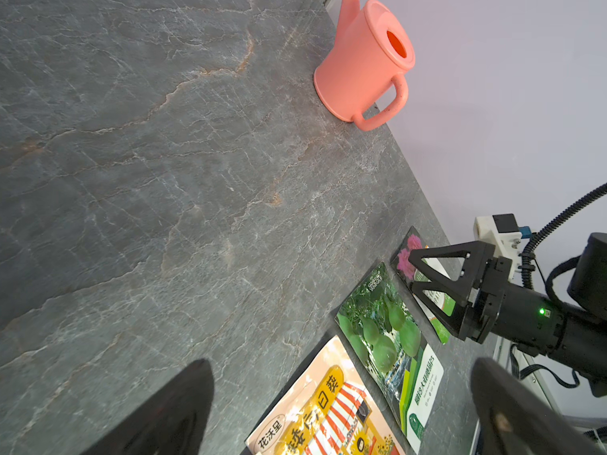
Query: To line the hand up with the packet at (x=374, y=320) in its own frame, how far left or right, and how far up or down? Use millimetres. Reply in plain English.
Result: In gripper coordinates, pointing the fingers straight at the packet at (x=374, y=320) calls for a shift of 47mm right and 162mm down.
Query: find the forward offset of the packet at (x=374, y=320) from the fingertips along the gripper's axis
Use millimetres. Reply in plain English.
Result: Moving straight along its axis, the tool tip reaches the level of the packet at (x=374, y=320) after 183mm.
